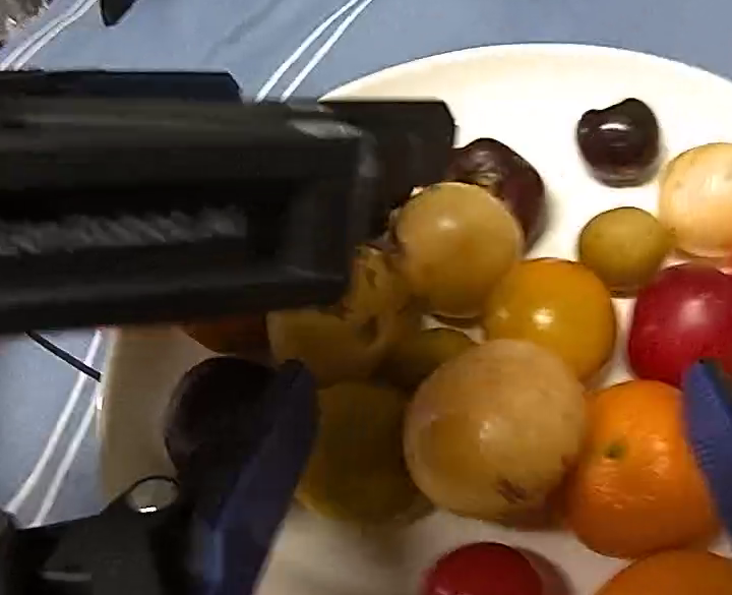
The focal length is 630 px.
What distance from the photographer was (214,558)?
7.7 cm

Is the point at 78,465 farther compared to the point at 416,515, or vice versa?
the point at 78,465

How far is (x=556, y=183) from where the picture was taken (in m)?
0.22

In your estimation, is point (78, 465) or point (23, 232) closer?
point (23, 232)

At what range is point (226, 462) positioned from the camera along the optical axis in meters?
0.09

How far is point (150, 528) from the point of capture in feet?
0.26

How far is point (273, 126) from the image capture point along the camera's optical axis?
0.07 m

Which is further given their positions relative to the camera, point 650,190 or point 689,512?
point 650,190

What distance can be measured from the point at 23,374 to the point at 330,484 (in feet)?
0.60

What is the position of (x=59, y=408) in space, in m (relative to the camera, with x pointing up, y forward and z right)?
(-0.050, 0.242, -0.132)

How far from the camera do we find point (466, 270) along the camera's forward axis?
0.588ft

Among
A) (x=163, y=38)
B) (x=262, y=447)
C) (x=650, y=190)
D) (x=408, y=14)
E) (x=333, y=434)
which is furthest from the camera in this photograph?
(x=163, y=38)

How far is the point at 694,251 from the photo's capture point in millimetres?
176

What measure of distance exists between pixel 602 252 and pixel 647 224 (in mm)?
17

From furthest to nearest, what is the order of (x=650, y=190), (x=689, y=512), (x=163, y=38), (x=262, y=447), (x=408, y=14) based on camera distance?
(x=163, y=38), (x=408, y=14), (x=650, y=190), (x=689, y=512), (x=262, y=447)

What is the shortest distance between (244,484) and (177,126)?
5.0cm

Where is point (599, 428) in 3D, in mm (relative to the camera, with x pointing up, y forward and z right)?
(-31, 135, 52)

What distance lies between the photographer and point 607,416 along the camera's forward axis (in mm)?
135

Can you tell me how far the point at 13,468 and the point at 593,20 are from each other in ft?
1.14

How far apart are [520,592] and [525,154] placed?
0.16 m

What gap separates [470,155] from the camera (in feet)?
0.69

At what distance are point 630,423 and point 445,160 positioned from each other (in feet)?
0.24

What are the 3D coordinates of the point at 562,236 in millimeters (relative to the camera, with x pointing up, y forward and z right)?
(21, 210, 68)
